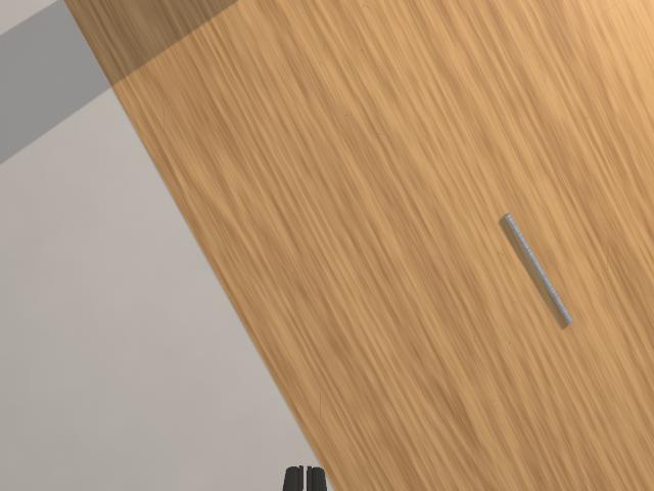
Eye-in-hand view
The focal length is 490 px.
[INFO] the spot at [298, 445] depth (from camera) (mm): 290
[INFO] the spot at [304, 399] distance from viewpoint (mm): 288
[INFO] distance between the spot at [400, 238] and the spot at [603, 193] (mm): 118
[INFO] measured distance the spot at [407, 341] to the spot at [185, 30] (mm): 216
